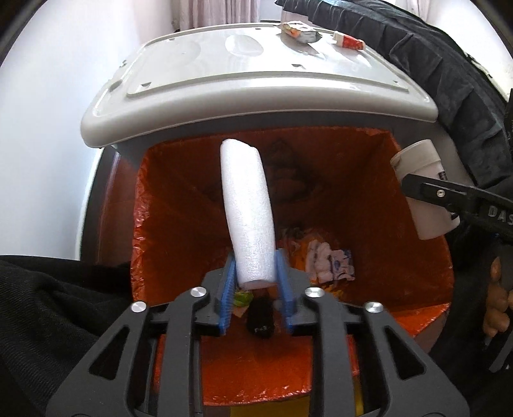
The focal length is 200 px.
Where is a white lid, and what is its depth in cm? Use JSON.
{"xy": [421, 154], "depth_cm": 11.1}
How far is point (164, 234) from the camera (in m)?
0.203
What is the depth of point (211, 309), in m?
0.071
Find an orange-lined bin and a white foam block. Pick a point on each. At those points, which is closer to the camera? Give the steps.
Orange-lined bin: pixel (332, 180), depth ≈ 33.6 cm
White foam block: pixel (243, 177), depth ≈ 13.4 cm
Compare the depths: 13.4 < 33.6
Closer to the camera: white foam block
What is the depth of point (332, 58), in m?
0.270
